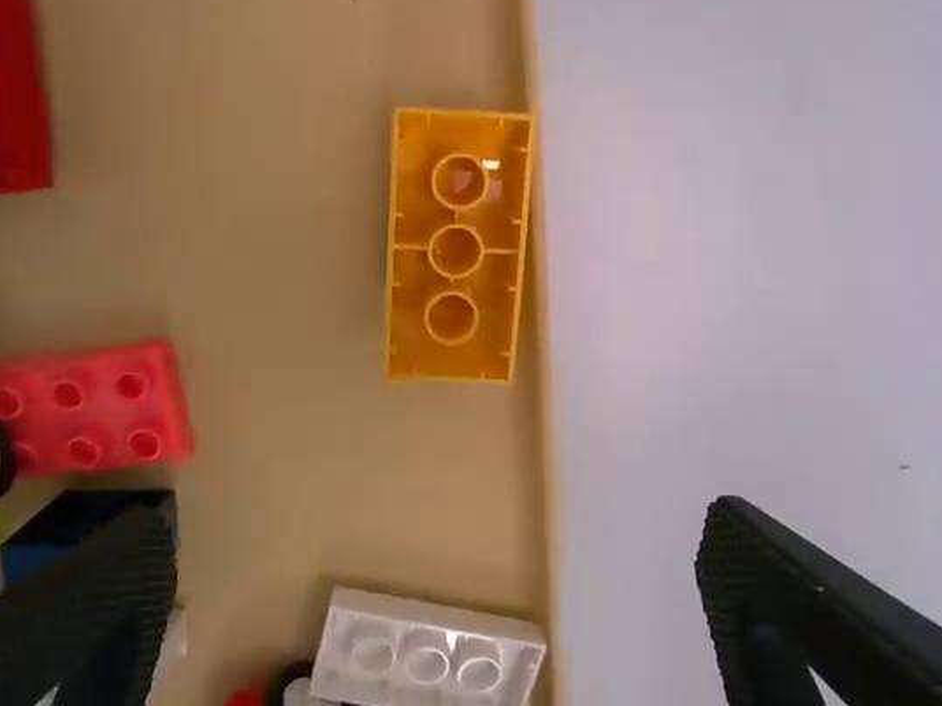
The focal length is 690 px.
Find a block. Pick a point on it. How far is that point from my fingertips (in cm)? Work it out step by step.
Where the fingertips would meet: at (438, 540), depth ≈ 9.5 cm
Block: at (391, 652), depth ≈ 19.8 cm
Forward = object depth − fingertip depth = 19.8 − 9.5 = 10.3 cm
Right of the fingertips ≈ -1.3 cm
Down from the fingertips ≈ 7.1 cm
Straight-line distance = √(forward² + right² + down²) = √(10.3² + (-1.3)² + 7.1²) = 12.6 cm
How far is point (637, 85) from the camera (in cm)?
17.7
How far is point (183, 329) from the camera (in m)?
0.18
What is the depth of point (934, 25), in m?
0.18
